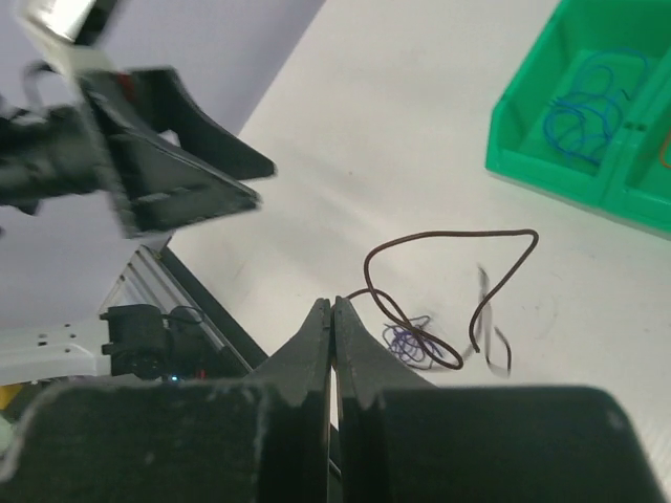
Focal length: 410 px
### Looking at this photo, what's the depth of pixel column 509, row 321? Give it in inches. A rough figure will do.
16in

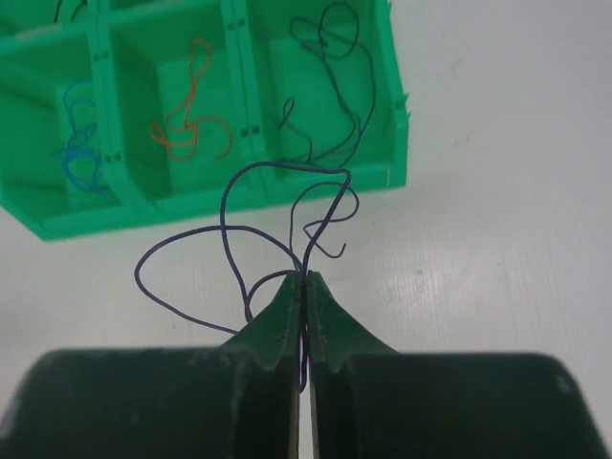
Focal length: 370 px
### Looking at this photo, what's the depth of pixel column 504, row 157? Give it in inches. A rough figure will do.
13in

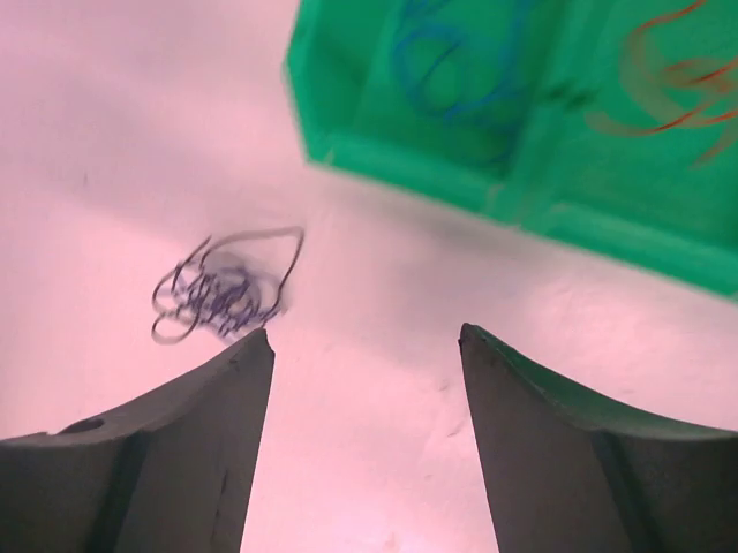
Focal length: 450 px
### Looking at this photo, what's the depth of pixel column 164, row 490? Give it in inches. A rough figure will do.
3in

